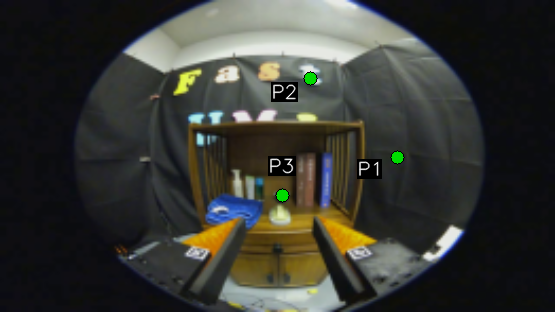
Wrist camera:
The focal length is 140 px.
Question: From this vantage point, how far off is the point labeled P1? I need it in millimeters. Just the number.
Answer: 665

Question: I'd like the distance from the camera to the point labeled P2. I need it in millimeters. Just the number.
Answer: 1037

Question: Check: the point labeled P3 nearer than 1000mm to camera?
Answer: Yes.

